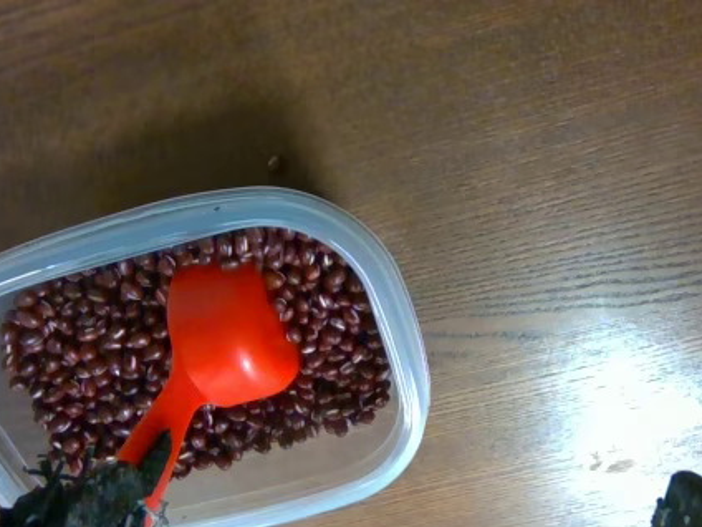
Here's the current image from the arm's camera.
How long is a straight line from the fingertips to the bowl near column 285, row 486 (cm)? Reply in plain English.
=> The bowl is located 12.4 cm from the end effector's fingertips.
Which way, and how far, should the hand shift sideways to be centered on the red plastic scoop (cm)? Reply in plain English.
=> With respect to the gripper tips, the lateral displacement of the red plastic scoop is 5.9 cm to the left.
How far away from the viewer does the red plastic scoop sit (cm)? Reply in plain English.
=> The estimated depth of the red plastic scoop from the camera is 18.3 cm.
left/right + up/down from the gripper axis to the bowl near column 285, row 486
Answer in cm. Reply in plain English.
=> The alignment correction needed for the bowl near column 285, row 486 in the gripper frame is 4.7 cm to the left and 7.9 cm down.
